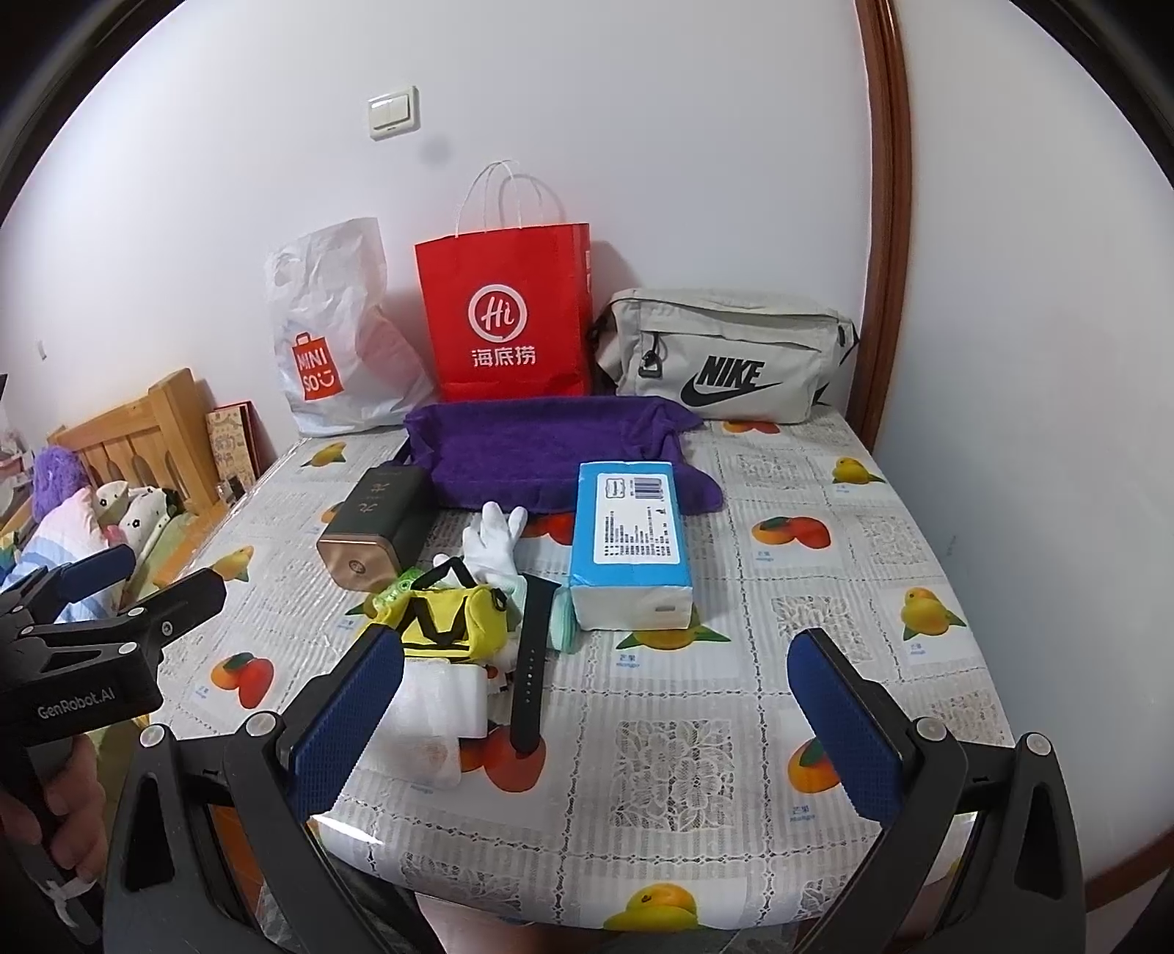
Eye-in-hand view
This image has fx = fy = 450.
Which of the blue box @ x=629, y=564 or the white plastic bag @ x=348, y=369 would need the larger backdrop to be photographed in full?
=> the white plastic bag
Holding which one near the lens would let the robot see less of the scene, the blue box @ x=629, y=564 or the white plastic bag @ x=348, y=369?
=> the white plastic bag
